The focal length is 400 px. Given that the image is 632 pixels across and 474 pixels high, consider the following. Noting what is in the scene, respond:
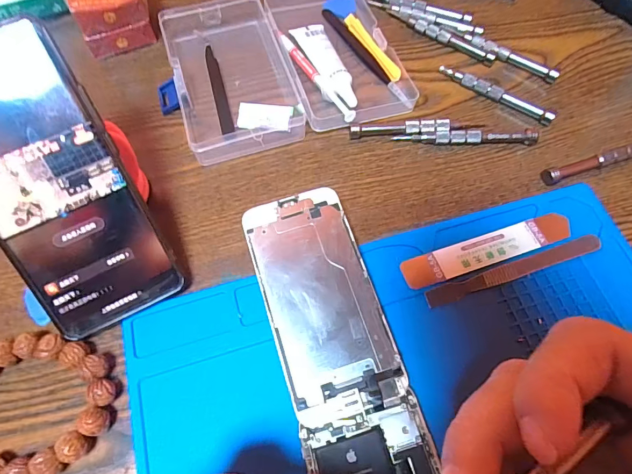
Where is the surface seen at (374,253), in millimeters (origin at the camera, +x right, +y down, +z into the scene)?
(38, 11, 260)

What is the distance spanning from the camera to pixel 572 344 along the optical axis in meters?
0.115

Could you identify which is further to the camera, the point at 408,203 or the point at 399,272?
the point at 408,203

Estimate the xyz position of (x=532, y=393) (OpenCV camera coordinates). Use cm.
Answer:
(6.0, 4.3, 11.1)

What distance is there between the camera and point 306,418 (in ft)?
0.711

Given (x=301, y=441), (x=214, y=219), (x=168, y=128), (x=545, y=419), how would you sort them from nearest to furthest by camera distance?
1. (x=545, y=419)
2. (x=301, y=441)
3. (x=214, y=219)
4. (x=168, y=128)

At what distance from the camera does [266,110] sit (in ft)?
1.033

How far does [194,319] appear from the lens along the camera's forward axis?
0.248 meters

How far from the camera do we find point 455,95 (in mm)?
326

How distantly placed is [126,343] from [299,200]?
13.7 centimetres

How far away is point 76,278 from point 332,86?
215 mm

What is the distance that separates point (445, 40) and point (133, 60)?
0.268 m

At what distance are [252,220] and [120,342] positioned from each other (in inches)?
4.25

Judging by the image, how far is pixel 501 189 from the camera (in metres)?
0.284

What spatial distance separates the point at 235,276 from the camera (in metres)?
0.259

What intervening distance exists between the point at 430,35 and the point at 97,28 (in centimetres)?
27.2

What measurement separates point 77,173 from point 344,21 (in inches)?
10.03

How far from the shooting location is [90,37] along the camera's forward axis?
325 mm

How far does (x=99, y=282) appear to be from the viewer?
0.772 ft

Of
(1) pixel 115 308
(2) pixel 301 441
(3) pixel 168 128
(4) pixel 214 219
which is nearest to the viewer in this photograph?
(2) pixel 301 441

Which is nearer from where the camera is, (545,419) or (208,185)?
(545,419)

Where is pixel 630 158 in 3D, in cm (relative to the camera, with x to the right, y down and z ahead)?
(22.6, -5.7, 28.9)

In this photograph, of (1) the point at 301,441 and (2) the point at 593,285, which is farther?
(2) the point at 593,285
